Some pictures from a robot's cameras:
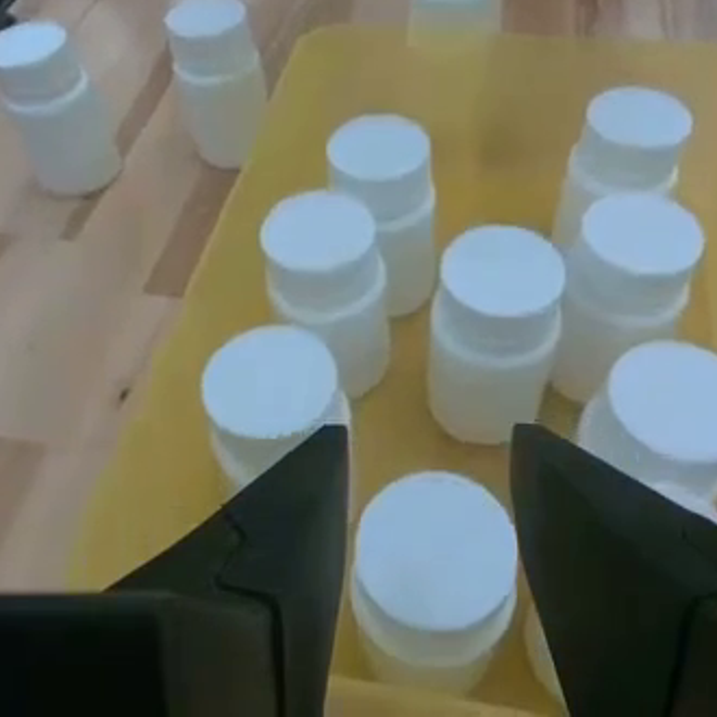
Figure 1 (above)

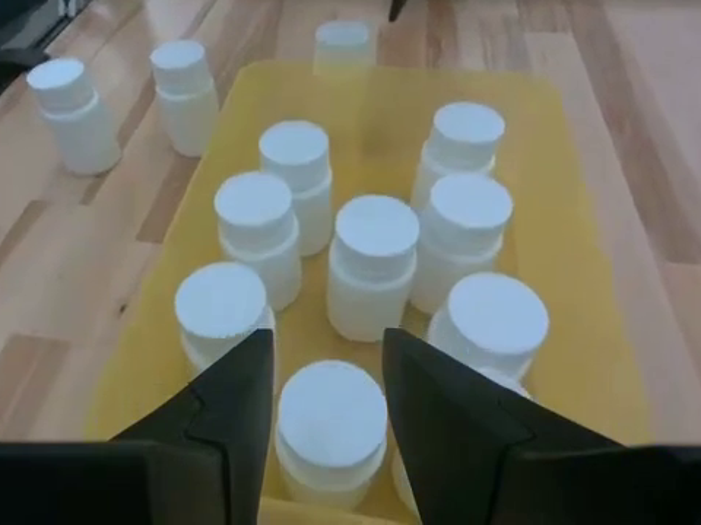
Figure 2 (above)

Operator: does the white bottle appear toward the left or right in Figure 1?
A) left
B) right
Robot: A
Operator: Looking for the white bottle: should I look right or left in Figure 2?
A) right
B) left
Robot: B
